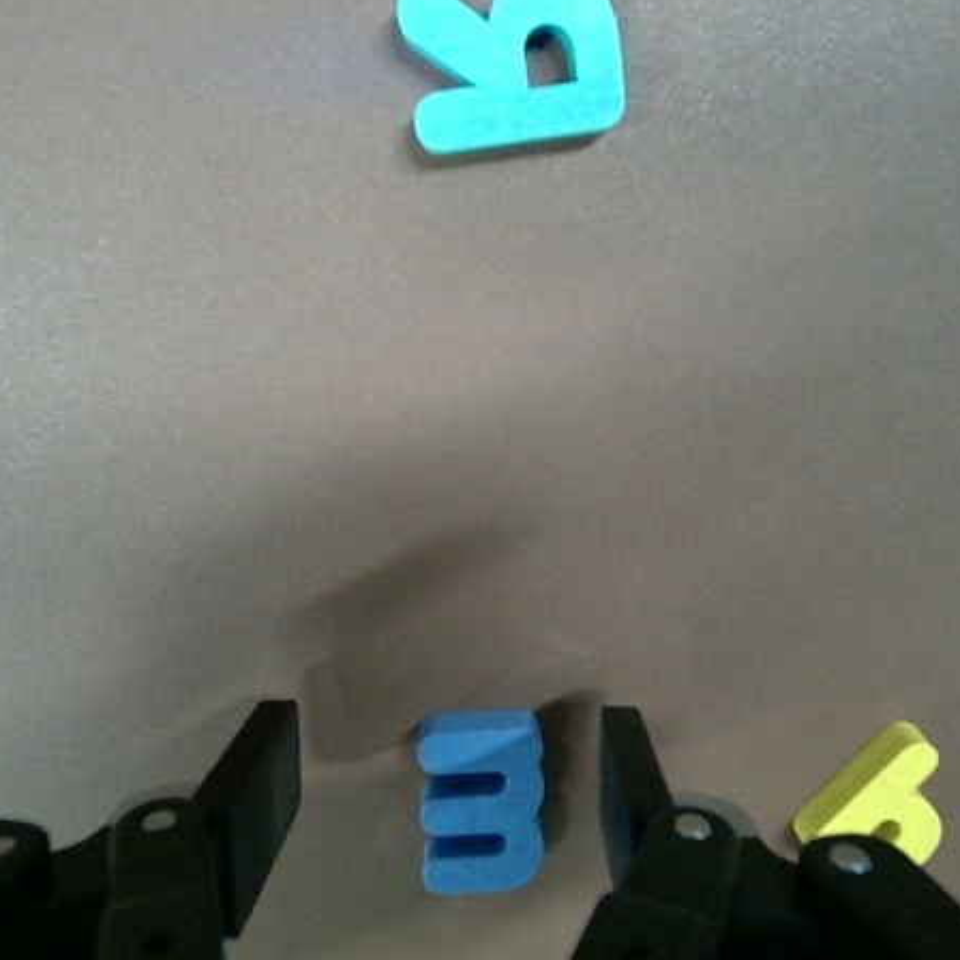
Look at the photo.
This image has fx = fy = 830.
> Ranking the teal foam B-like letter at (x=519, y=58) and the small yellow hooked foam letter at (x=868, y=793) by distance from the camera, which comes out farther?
The small yellow hooked foam letter.
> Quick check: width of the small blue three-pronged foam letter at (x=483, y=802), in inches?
About 0.9 in.
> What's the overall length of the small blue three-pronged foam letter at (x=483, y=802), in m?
About 0.038 m.
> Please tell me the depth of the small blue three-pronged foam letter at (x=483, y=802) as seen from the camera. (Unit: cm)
About 16.1 cm.
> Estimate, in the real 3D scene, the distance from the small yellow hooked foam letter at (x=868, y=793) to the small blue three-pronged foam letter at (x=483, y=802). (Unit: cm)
About 7.8 cm.
